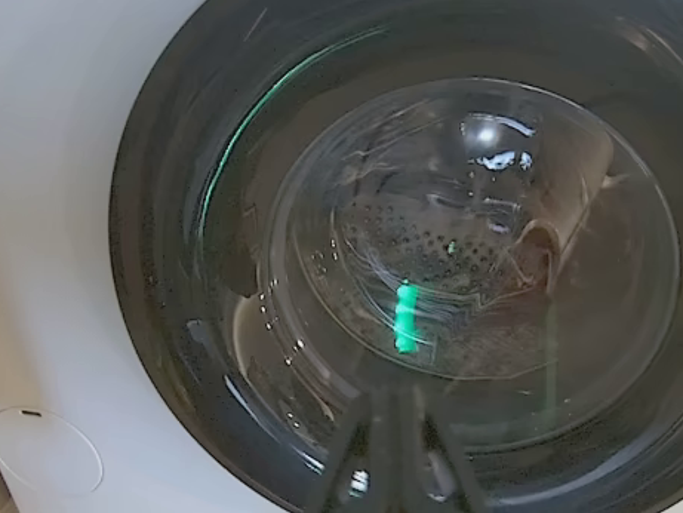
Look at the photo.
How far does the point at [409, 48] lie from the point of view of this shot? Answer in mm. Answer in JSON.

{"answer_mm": 436}

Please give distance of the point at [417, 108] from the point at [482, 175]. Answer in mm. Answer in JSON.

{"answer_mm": 62}

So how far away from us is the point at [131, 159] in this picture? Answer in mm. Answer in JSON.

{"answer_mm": 480}

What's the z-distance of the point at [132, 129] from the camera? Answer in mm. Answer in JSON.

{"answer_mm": 473}

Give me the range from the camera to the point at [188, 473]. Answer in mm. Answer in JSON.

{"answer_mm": 653}

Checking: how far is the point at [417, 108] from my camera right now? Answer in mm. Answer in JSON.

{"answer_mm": 467}

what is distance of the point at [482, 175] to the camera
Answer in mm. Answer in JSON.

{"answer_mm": 484}

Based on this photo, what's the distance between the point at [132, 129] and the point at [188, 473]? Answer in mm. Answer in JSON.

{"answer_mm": 327}

